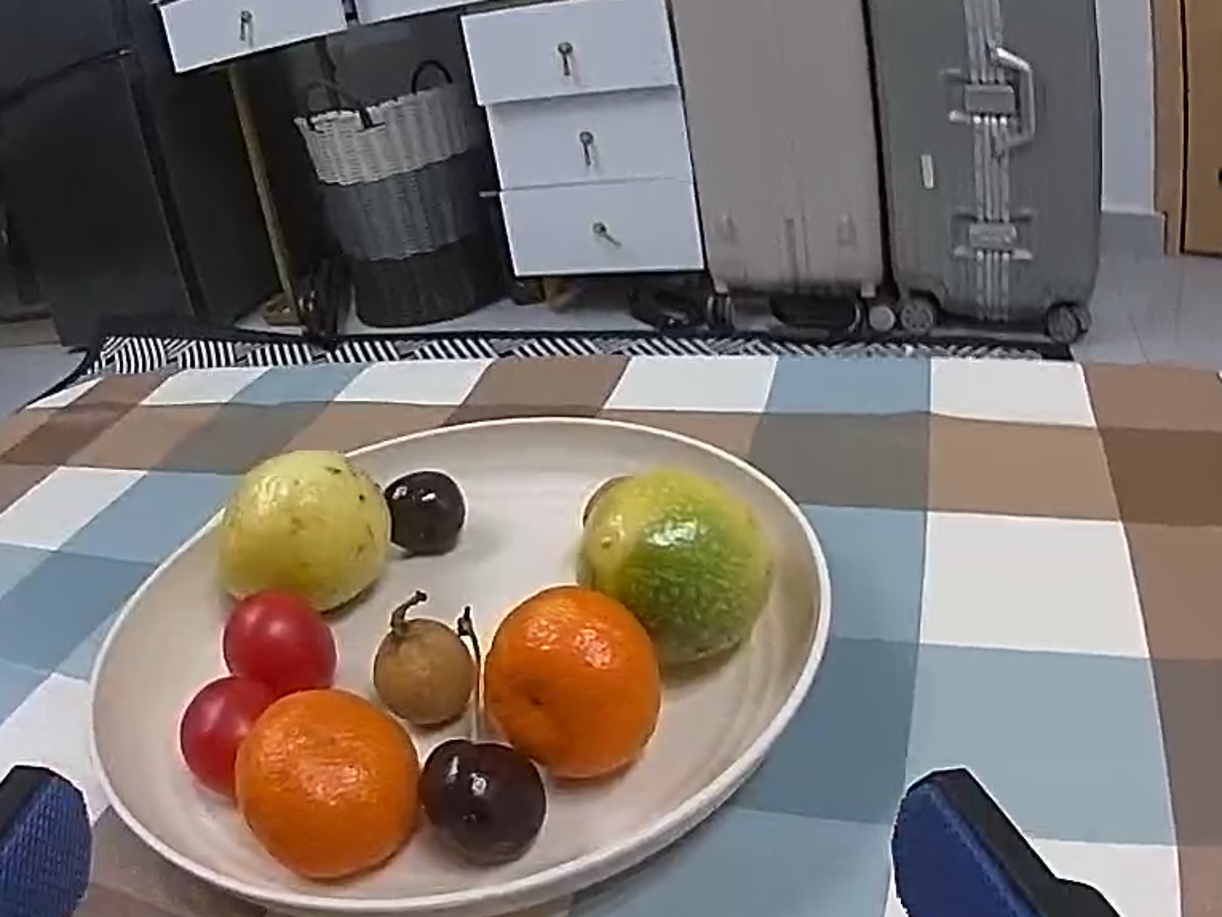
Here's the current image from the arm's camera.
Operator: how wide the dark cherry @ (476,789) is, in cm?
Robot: 2.8 centimetres
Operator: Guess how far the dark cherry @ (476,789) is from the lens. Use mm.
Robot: 195 millimetres
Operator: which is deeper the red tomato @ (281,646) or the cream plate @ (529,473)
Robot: the cream plate
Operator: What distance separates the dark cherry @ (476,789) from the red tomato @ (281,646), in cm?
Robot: 7.5 centimetres
